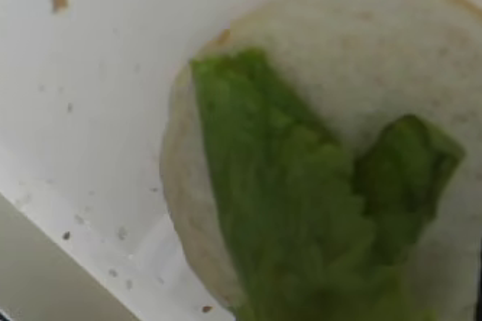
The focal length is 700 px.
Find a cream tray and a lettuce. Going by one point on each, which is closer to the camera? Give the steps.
Cream tray: pixel (57, 112), depth ≈ 19.4 cm
Lettuce: pixel (303, 230), depth ≈ 13.8 cm
Compare the depths: 13.8 < 19.4
Answer: lettuce
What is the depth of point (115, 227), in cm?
20.1
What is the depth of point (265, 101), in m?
0.146
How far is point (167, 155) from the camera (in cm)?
17.3
